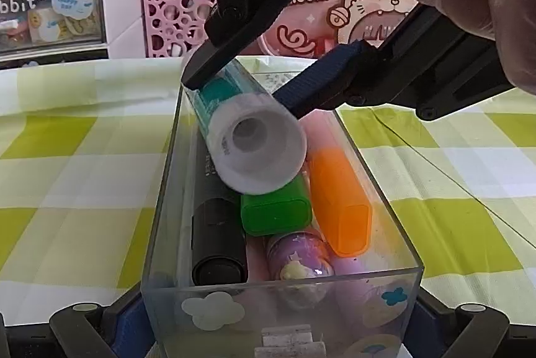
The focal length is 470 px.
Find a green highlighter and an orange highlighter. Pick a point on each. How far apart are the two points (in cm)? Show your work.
Green highlighter: at (283, 210), depth ≈ 14.9 cm
Orange highlighter: at (341, 207), depth ≈ 15.5 cm
Offset across the image ≈ 1.9 cm
Depth offset = 15.5 - 14.9 = 0.6 cm
Straight-line distance = √(offset across the image² + depth offset²) = √(1.9² + 0.6²) = 2.0 cm
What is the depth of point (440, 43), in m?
0.136
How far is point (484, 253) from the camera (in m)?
0.186
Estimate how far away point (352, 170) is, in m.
0.171
